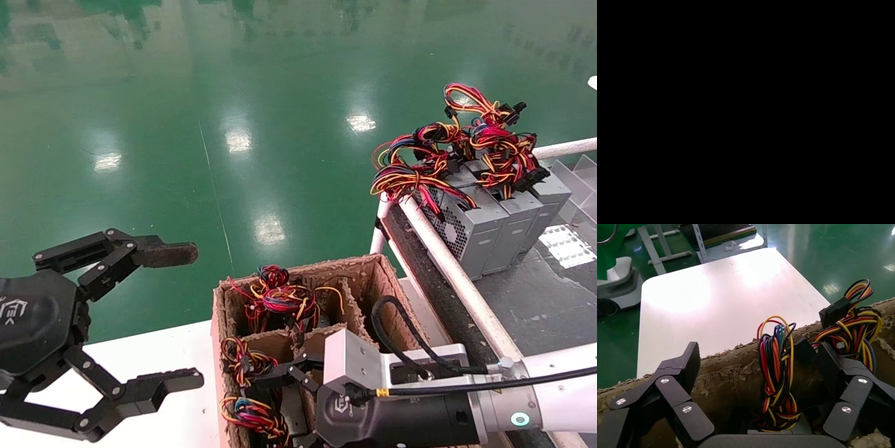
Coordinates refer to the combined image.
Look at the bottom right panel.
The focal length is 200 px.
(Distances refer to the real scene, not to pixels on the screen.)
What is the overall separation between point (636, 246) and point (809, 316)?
10.291 ft

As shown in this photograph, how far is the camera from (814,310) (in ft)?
1.99

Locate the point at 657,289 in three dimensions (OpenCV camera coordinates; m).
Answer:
(-0.347, -0.180, 0.788)

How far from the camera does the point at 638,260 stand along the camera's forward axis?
2.55 m

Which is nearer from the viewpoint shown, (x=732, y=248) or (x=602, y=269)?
(x=602, y=269)

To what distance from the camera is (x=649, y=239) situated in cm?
125.6

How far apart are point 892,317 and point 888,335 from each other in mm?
24

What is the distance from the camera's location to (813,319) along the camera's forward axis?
58.4 centimetres

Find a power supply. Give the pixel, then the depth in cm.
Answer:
(776,364), 15.3 cm

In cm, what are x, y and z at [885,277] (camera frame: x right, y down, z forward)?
(124.3, -52.5, 180.4)

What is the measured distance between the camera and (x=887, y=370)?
19.1 centimetres

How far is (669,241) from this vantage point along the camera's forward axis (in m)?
2.78

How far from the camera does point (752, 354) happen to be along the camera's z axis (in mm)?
191

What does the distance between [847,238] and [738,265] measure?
6.929ft

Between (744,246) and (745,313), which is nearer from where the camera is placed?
(745,313)

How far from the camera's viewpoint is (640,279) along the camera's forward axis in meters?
1.87

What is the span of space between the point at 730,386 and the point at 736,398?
0.02m

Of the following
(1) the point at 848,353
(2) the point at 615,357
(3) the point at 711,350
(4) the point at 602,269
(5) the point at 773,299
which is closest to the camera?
(1) the point at 848,353
